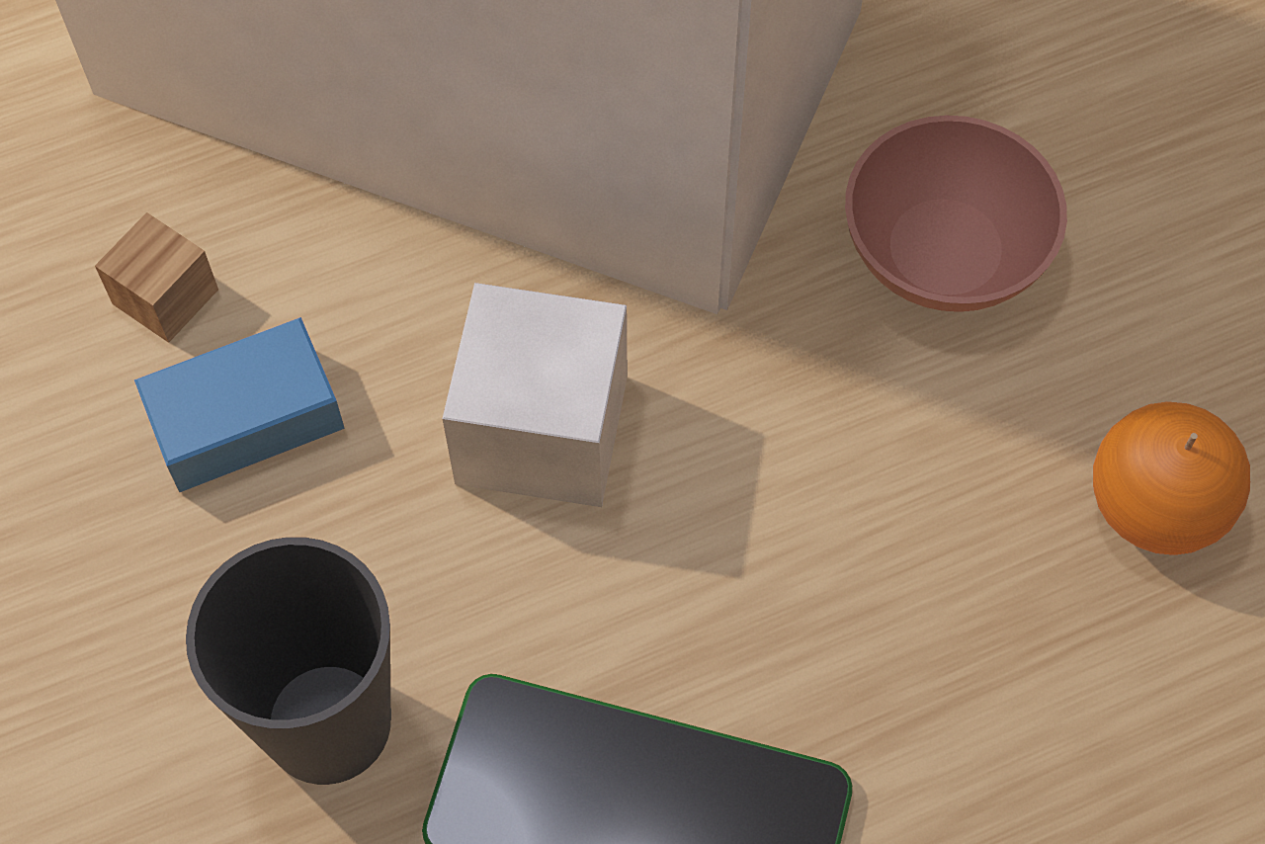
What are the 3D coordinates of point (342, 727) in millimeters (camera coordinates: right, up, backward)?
(-102, -107, -723)

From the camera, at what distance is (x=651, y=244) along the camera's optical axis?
33.82 inches

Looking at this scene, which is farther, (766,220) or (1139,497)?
(766,220)

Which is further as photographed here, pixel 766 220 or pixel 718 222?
pixel 766 220

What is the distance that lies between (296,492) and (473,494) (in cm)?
7.3

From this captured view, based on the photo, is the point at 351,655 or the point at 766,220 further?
the point at 766,220

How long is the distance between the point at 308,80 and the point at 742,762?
1.084 feet

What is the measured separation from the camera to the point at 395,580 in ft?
2.736

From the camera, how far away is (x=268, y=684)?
79.5cm

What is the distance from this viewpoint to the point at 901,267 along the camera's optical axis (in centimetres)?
89.4

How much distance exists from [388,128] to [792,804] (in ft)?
1.061

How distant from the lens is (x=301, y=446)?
0.861 m

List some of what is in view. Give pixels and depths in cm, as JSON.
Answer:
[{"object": "block", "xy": [537, 394], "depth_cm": 80.2}]

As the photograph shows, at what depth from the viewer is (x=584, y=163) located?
0.825m

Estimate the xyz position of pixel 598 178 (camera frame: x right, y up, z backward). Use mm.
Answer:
(-14, 98, -830)

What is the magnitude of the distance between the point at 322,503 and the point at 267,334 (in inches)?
2.90

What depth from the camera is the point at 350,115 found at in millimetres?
865

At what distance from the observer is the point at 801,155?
925mm
